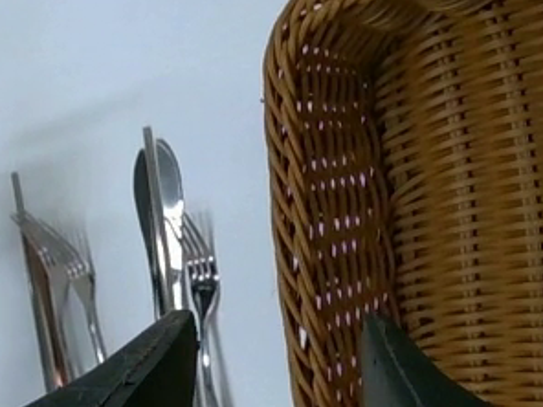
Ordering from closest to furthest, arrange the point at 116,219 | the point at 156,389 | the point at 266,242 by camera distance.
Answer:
1. the point at 156,389
2. the point at 266,242
3. the point at 116,219

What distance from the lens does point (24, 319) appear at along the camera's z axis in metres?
0.543

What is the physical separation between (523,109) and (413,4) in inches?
2.28

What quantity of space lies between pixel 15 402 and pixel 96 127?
0.243 m

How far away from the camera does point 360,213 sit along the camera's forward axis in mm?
299

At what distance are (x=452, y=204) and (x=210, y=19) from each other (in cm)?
17.6

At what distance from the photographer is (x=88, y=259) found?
1.579 feet

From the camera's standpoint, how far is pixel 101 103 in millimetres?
459

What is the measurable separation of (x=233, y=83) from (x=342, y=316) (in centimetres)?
15.0

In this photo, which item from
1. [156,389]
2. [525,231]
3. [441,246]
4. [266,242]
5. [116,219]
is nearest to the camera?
[156,389]

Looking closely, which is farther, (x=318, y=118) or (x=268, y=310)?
(x=268, y=310)

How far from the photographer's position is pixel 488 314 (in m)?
0.285

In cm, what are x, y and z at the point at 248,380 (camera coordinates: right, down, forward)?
(-1.2, 9.7, 39.0)

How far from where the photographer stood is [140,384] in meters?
0.102

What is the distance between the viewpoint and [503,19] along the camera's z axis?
0.272m

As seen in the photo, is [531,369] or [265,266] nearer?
[531,369]

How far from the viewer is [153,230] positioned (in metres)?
0.435

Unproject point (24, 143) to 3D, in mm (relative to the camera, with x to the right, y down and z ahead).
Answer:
(-176, -42, 524)

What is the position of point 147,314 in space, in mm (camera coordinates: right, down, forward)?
(-76, 68, 444)

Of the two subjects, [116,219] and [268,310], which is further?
[116,219]

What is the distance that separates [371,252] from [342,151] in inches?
1.74

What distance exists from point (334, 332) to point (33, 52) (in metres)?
0.330

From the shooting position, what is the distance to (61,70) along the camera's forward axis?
48.7cm
